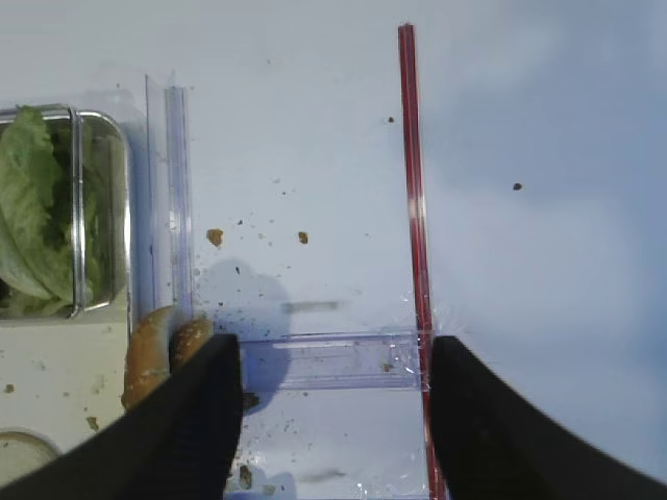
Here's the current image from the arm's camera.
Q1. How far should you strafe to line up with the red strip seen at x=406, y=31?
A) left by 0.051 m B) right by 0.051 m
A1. B)

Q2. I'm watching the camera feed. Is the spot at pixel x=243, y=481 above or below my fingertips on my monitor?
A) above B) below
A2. B)

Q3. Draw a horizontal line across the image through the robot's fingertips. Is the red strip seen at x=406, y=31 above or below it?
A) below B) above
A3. B)

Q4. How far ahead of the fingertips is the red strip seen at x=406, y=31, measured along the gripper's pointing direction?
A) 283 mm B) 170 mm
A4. A)

